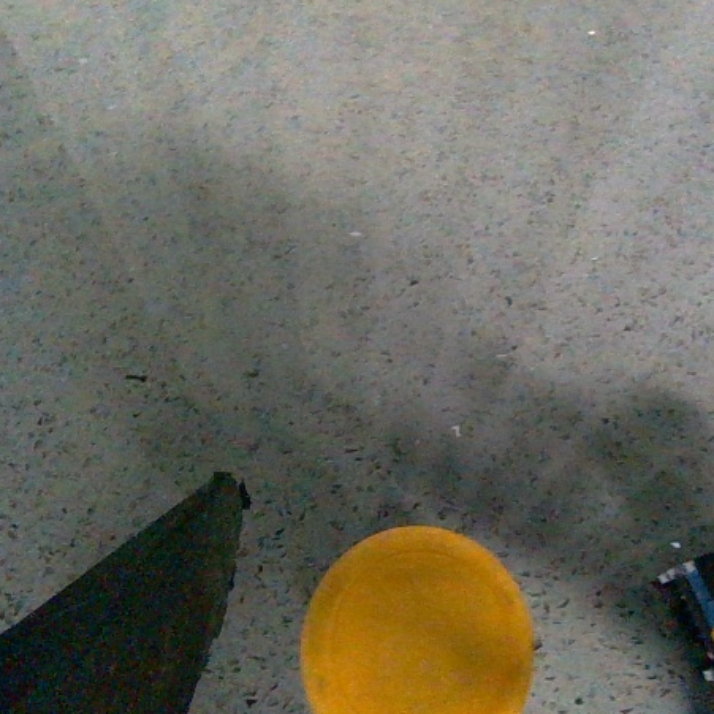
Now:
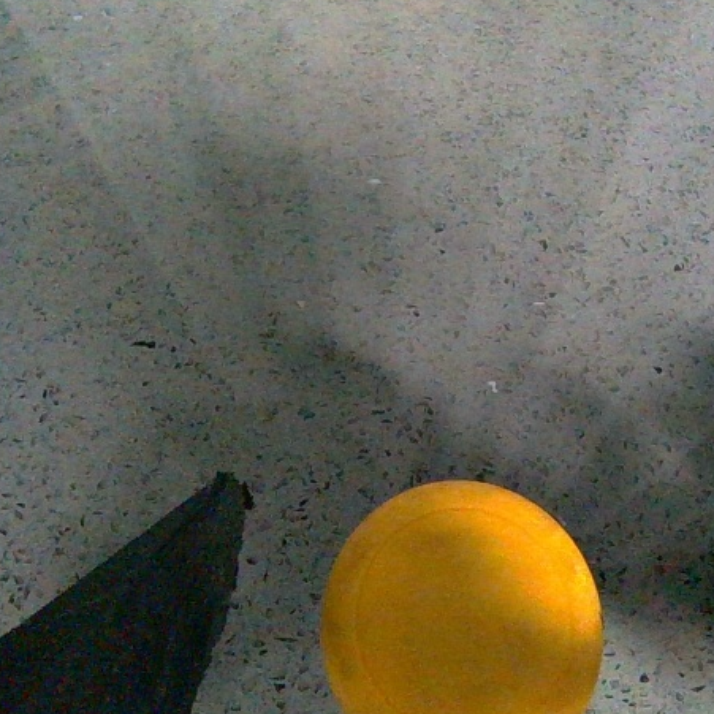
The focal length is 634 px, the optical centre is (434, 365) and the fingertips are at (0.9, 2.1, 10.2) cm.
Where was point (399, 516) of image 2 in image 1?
[370, 555]
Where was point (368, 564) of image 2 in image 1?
[342, 597]
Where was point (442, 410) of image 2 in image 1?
[409, 451]
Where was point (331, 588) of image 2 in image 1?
[310, 616]
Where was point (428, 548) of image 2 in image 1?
[394, 584]
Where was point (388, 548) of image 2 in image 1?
[360, 583]
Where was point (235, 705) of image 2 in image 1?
out of view
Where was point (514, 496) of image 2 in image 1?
[467, 540]
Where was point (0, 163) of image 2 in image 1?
[4, 198]
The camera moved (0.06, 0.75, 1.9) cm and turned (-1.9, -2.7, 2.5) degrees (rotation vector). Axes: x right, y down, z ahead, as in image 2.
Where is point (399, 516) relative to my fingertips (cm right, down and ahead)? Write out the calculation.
Match in image 1: (370, 555)
Lens distortion: small
Without the rotation = (370, 555) rotated by (1.9, 2.7, -2.5) degrees = (408, 534)
Disparity in y = 534 - 516 = 18 px
Pixels from centre = 534 - 365 = 169 px
Depth = (focal length * move down - pixels from centre * move ahead) / disparity = (634 * 0.75 - 169 * 1.9) / 18 = (475.5 - 321.1) / 18 = 154.4 / 18 = 8.6 cm
Right of the camera = (x - centre x) * depth / focal length = (399 - 434) * 8.6 / 634 = -0.5 cm
Down from the camera = (y - centre y) * depth / focal length = (516 - 365) * 8.6 / 634 = 2.0 cm
From the fingertips = (right, down, depth) - fingertips = (-0.5, 2.0, 8.6) - (0.9, 2.1, 10.2) = (-1.4, -0.1, -1.6) cm
Between the fingers? yes
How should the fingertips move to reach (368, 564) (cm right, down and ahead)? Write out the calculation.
Match in image 1: (342, 597)
Lens distortion: small
Without the rotation = (342, 597) rotated by (1.9, 2.7, -2.5) degrees = (383, 575)
Disparity in x = 383 - 368 = 15 px
Pixels from centre = 383 - 434 = -51 px
Depth = (focal length * move right - pixels from centre * move ahead) / disparity = (634 * 0.06 - (-51) * 1.9) / 15 = (38.04 - (-96.9)) / 15 = 134.94 / 15 = 9.0 cm
Right of the camera = (x - centre x) * depth / focal length = (368 - 434) * 9.0 / 634 = -0.9 cm
Down from the camera = (y - centre y) * depth / focal length = (564 - 365) * 9.0 / 634 = 2.8 cm
From the fingertips = (right, down, depth) - fingertips = (-0.9, 2.8, 9.0) - (0.9, 2.1, 10.2) = (-1.8, 0.7, -1.2) cm
Between the fingers? yes
